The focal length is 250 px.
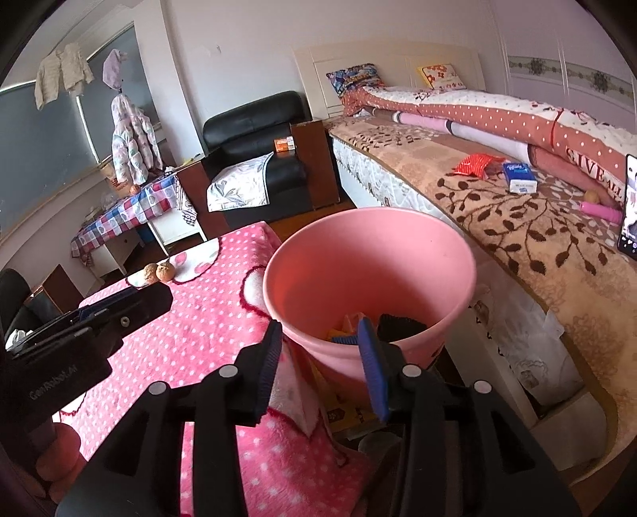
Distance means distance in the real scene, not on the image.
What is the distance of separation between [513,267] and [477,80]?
245.1 cm

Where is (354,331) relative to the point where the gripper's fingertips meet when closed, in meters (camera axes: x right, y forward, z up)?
(0.058, 0.270, -0.079)

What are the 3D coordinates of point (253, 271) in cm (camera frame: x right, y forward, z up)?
(-8.7, 31.8, -1.2)

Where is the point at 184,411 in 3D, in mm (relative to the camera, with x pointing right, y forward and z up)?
(-43, 58, -47)

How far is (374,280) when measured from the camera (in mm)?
377

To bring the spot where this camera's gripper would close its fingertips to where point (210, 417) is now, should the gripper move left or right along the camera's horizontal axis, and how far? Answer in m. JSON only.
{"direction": "left", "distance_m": 0.032}

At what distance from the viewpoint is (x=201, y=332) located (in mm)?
264

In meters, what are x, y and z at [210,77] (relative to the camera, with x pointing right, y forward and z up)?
(-0.887, 1.432, 1.510)

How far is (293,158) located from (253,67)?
40.45 inches

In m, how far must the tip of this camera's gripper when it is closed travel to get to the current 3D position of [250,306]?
0.158

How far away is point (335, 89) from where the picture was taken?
59.73 inches

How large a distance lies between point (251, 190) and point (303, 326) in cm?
118.1

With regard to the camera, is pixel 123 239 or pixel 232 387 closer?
pixel 232 387

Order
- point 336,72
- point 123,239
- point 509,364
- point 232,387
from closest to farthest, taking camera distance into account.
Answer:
point 232,387, point 509,364, point 336,72, point 123,239

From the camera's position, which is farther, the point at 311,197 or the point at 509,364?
the point at 311,197

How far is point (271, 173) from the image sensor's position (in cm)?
131.5

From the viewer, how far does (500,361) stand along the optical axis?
0.319 meters

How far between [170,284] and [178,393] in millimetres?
364

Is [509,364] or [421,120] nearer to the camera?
[509,364]

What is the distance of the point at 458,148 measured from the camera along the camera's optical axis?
507 mm

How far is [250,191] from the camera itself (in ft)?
4.321

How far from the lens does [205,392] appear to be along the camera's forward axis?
2.46 inches

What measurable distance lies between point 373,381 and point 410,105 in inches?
40.63

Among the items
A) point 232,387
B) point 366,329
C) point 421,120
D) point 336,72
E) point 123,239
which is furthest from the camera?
point 123,239

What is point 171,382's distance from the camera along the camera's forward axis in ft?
0.698

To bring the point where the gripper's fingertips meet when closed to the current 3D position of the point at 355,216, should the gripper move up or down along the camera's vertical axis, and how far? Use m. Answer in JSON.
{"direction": "up", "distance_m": 0.099}

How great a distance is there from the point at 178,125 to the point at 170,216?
836 millimetres
